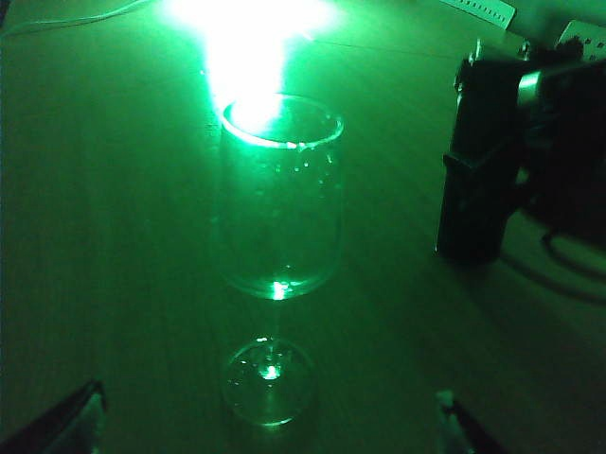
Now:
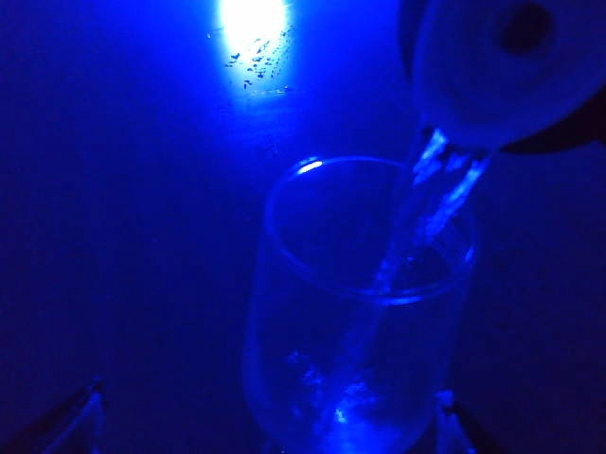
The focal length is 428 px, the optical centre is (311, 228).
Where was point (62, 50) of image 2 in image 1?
[74, 78]
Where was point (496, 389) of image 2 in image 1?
[418, 329]
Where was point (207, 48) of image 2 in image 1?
[200, 82]
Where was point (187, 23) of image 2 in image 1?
[184, 62]
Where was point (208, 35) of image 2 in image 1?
[201, 72]
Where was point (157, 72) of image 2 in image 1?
[156, 98]
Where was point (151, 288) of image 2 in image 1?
[143, 253]
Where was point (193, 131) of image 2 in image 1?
[184, 143]
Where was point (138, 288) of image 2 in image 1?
[133, 253]
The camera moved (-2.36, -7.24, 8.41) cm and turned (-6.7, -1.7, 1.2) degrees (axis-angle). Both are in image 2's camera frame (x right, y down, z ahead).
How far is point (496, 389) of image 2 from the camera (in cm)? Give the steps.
Match in image 1: (418, 329)
Lens distortion: small
Corrected for the turn = (418, 329) rotated by (6.7, 1.7, -1.2) degrees = (431, 276)
Parallax in y = 276 − 389 = -113 px
Pixels from centre = 276 − 228 = 48 px
Depth = (focal length × move down − pixels from centre × move ahead) / parallax = (428 × (-7.24) − 48 × 8.41) / (-113) = (-3098.72 − 403.68) / (-113) = -3502.4 / (-113) = 31.0 cm
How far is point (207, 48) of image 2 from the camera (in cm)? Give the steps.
Match in image 1: (200, 82)
Lens distortion: small
Corrected for the turn = (200, 82) rotated by (6.7, 1.7, -1.2) degrees = (205, 27)
Parallax in y = 27 − 48 = -21 px
Pixels from centre = 27 − 228 = -201 px
Depth = (focal length × move down − pixels from centre × move ahead) / parallax = (428 × (-7.24) − (-201) × 8.41) / (-21) = (-3098.72 − (-1690.41)) / (-21) = -1408.31 / (-21) = 67.1 cm
